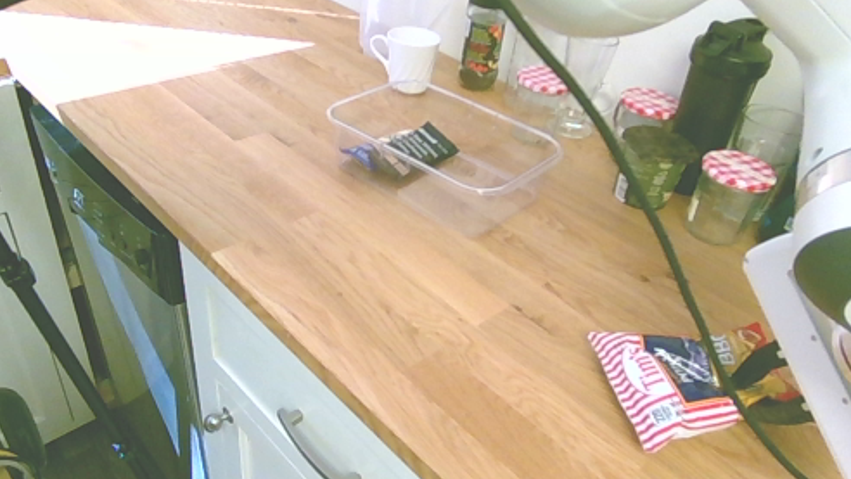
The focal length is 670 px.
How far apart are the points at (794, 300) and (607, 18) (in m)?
0.34
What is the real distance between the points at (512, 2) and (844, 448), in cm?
39.7
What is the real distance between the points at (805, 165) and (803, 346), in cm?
18.1
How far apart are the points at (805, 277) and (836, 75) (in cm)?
10.9
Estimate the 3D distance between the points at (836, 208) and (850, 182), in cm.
1.3
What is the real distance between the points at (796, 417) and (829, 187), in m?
0.25
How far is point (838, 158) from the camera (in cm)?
31.7
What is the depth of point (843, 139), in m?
0.32
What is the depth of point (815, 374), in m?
0.46
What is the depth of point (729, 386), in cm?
55.5
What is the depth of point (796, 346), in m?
0.47
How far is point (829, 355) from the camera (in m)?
0.45
